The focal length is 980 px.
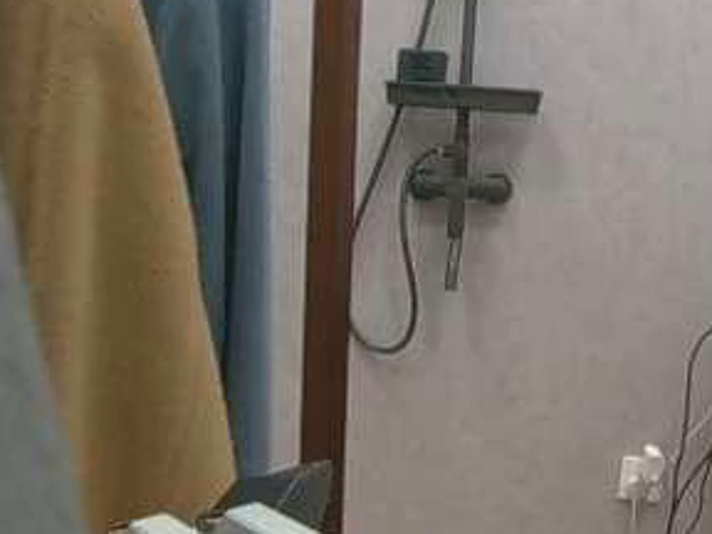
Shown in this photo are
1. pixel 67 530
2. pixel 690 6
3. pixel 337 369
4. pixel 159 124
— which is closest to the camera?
pixel 67 530

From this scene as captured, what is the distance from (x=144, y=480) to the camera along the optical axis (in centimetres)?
45.5

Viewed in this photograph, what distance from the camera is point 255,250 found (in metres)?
0.589

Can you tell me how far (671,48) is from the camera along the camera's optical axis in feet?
5.765

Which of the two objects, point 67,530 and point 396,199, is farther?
point 396,199

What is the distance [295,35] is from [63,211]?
59.40 inches

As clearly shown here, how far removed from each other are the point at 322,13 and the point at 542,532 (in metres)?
1.270

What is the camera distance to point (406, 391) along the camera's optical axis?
75.63 inches

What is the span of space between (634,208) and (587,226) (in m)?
0.096

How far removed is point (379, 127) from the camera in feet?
6.093

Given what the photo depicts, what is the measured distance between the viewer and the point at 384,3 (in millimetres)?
1828

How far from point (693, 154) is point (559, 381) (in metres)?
0.509

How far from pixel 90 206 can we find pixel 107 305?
0.044 meters

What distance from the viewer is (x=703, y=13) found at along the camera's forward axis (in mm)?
1740

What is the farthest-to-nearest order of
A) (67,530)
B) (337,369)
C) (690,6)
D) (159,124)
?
(690,6), (337,369), (159,124), (67,530)

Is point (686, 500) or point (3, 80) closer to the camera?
point (3, 80)

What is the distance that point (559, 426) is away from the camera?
1.883 metres

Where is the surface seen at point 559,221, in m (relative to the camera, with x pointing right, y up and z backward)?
(0.391, 0.087, -1.832)

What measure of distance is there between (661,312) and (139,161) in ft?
5.067

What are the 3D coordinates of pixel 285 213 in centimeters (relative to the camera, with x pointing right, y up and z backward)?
(-12.9, 10.2, -191.2)

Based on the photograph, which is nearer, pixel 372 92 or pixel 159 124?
pixel 159 124

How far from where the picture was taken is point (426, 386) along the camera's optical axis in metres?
1.914

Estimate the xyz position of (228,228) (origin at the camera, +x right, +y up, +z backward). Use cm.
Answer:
(-7.3, 2.3, -59.6)
